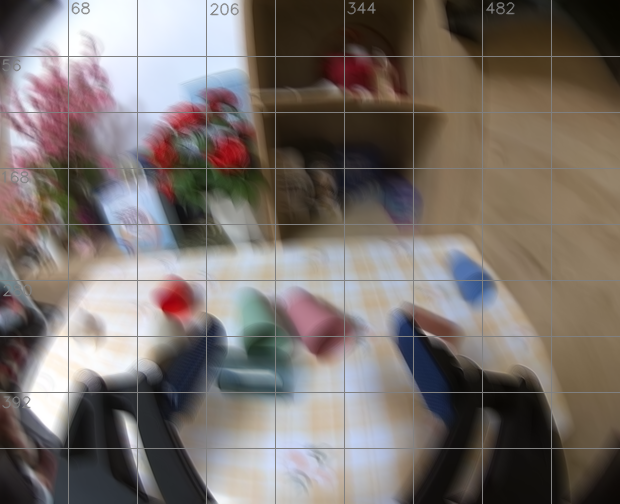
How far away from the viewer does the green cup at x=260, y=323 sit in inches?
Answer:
12.9
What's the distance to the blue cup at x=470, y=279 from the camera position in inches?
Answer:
14.8
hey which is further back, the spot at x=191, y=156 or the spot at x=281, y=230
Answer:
spot at x=281, y=230
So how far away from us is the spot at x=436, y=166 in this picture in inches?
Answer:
19.7
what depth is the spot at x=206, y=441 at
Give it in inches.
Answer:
9.3
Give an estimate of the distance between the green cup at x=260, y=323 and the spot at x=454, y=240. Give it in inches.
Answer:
21.8
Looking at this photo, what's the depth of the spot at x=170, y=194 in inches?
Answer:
20.0
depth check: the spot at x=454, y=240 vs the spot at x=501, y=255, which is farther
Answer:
spot at x=454, y=240
